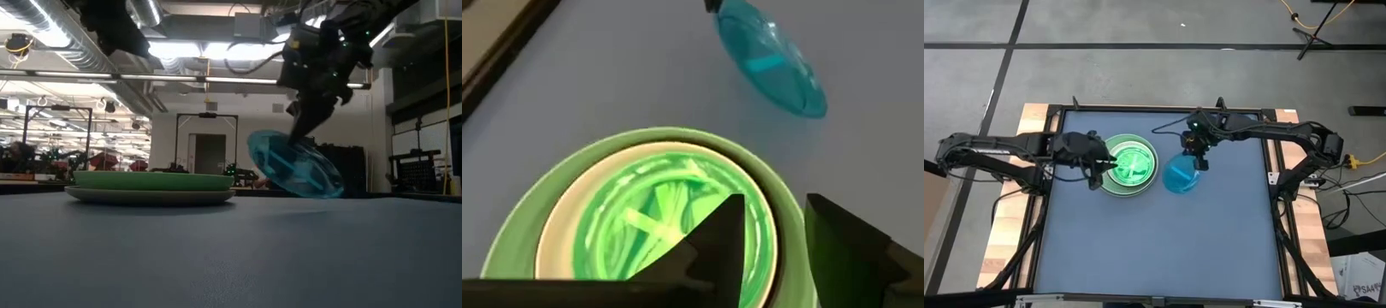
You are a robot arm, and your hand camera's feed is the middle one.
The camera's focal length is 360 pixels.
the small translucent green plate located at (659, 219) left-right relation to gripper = left
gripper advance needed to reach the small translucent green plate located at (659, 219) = 0.18 meters
